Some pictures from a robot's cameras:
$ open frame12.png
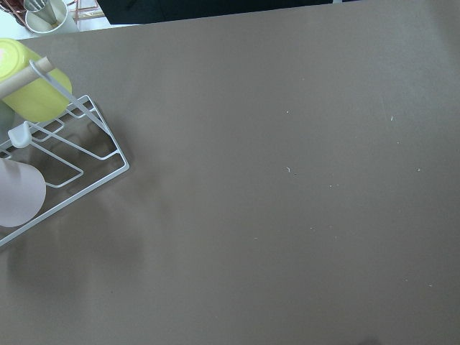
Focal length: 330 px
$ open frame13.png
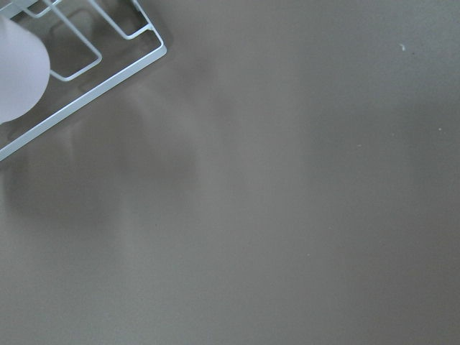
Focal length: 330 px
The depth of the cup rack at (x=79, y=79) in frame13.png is 33 cm.
